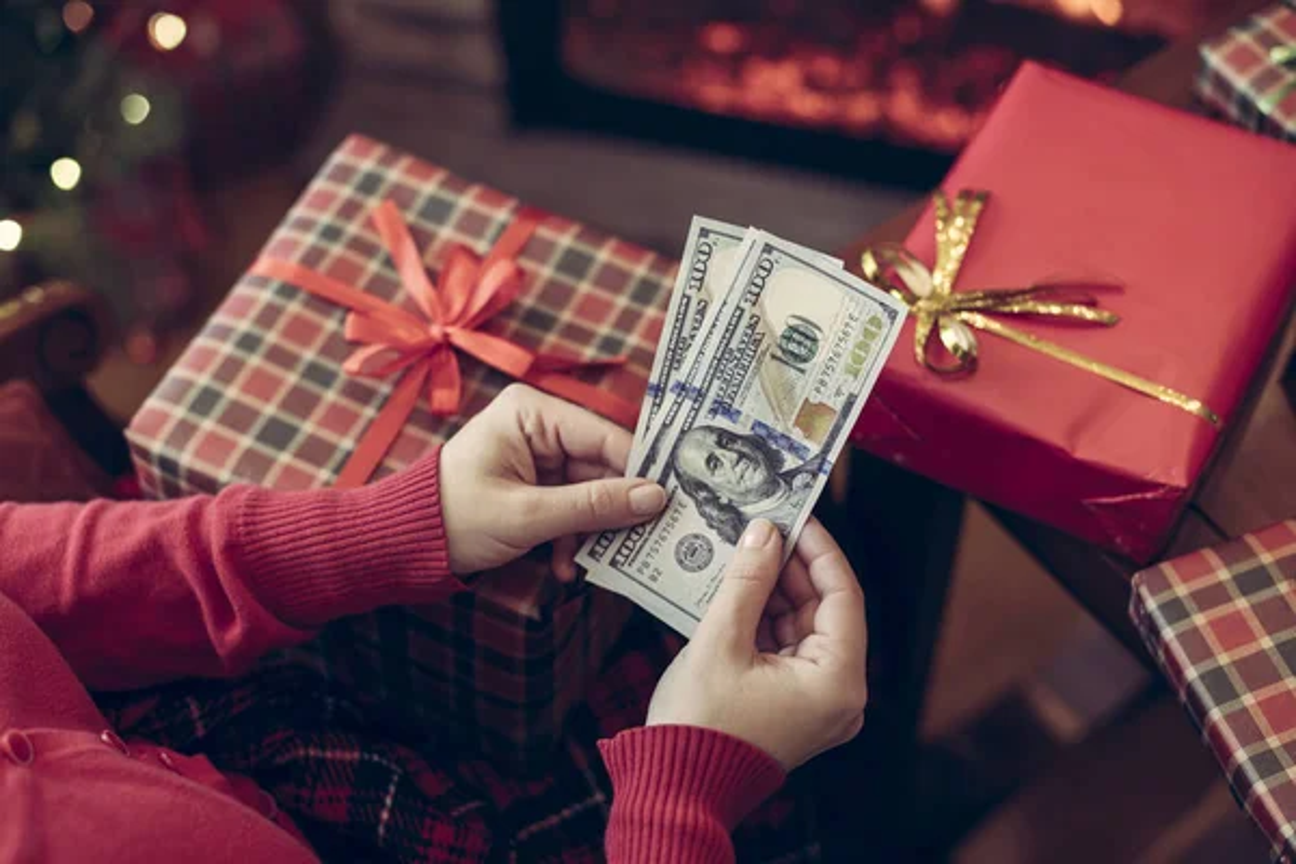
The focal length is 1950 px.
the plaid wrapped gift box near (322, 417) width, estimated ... 24.9 cm
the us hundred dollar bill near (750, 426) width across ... 7.1 cm
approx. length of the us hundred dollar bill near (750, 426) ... 16.5 cm
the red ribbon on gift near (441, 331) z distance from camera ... 92.7 cm
